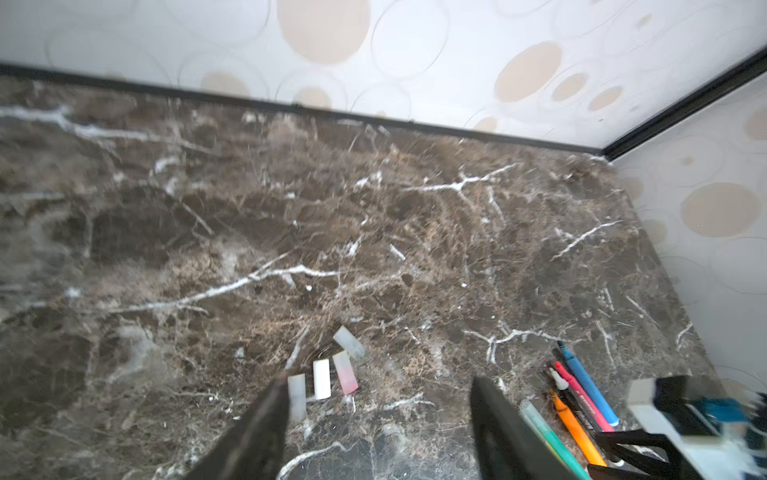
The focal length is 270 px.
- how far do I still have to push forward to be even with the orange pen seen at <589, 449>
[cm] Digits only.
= 12.7
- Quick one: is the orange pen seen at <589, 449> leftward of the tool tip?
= No
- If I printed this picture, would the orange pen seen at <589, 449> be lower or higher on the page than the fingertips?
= Lower
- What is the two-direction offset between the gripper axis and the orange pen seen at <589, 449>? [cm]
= 26.3 to the right, then 28.2 down
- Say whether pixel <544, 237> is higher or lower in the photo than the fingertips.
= Higher
